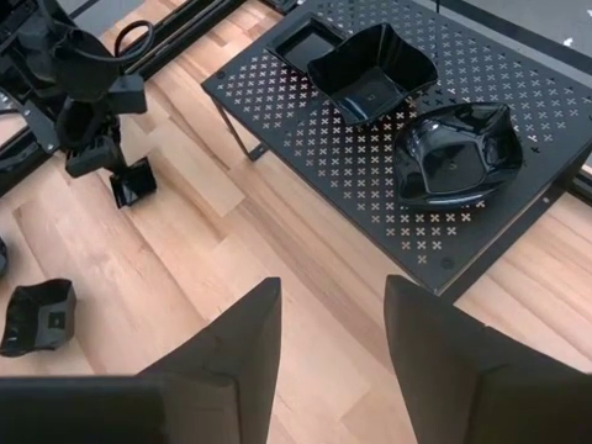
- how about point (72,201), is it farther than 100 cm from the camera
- No
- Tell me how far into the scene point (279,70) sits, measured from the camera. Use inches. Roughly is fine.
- ~16 in
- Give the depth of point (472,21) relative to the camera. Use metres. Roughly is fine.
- ~1.66 m
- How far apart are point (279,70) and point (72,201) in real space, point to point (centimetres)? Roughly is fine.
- ~38 cm
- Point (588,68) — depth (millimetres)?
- ~1437 mm
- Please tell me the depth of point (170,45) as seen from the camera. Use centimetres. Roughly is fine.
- ~67 cm
